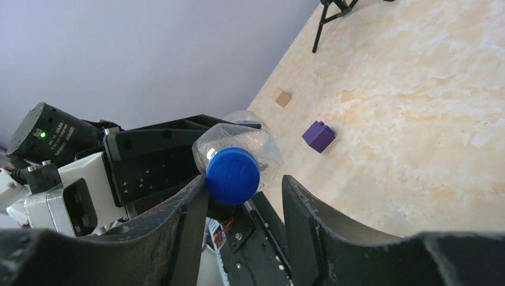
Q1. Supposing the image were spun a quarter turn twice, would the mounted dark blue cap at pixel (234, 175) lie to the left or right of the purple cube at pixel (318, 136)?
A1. right

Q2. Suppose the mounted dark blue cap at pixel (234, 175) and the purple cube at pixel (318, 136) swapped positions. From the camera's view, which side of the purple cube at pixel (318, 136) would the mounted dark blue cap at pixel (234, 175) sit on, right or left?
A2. right

